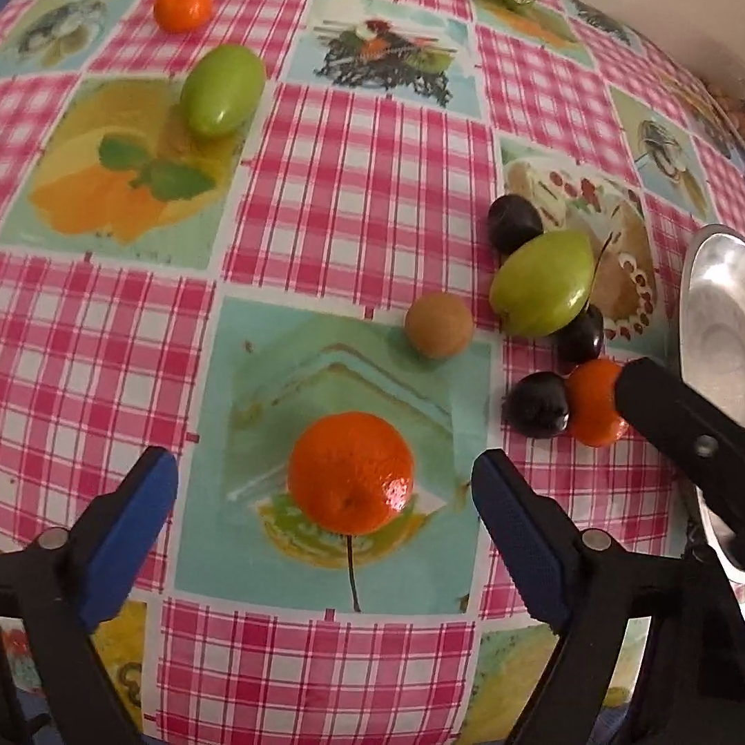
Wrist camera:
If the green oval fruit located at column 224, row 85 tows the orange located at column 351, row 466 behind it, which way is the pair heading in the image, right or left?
left
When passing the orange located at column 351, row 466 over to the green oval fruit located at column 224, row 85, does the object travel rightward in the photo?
no
